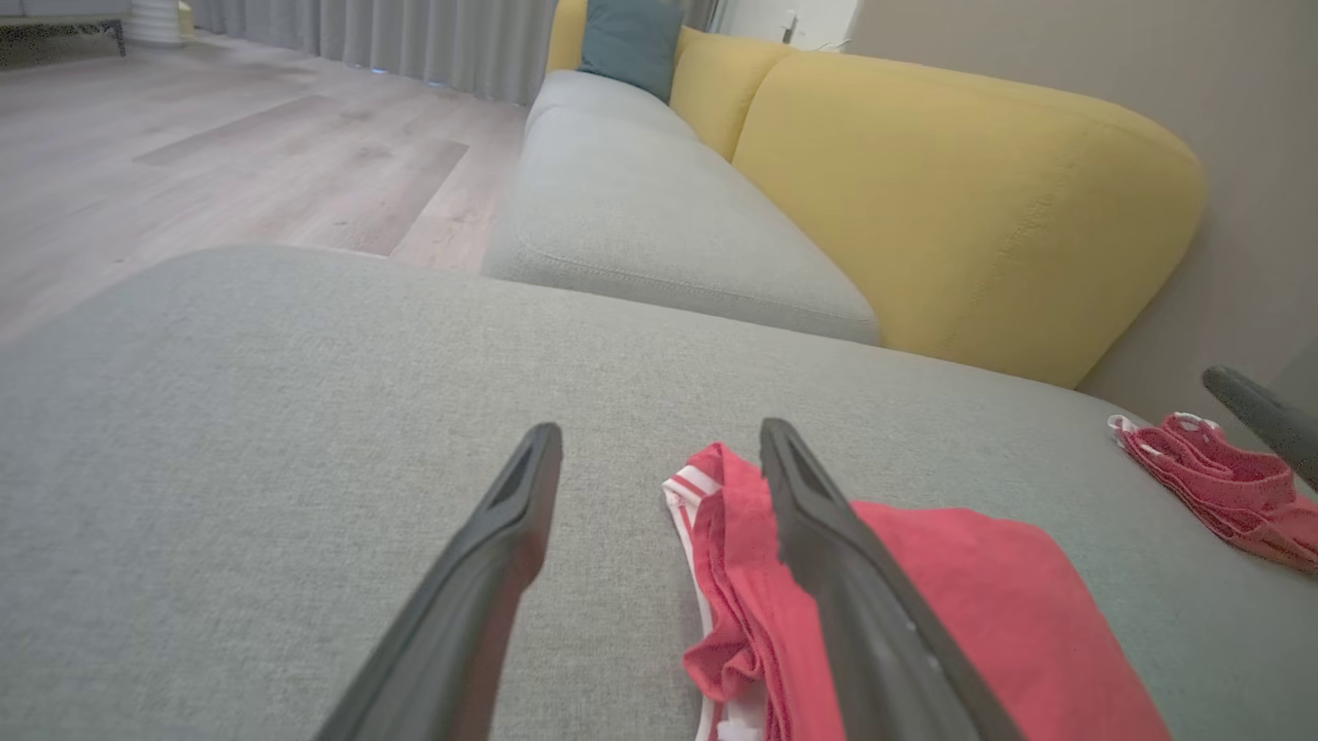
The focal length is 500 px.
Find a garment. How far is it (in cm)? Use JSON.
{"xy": [995, 577], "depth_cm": 21.5}
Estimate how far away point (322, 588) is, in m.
0.185
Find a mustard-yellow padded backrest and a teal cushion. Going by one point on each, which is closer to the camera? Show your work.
Mustard-yellow padded backrest: at (995, 197), depth ~ 63.6 cm
Teal cushion: at (633, 27), depth ~ 233.2 cm
Comparison: 63.6 < 233.2
Answer: mustard-yellow padded backrest
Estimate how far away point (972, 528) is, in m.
0.236
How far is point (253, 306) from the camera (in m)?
0.315
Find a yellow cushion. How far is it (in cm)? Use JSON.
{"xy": [725, 65], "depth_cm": 174.5}
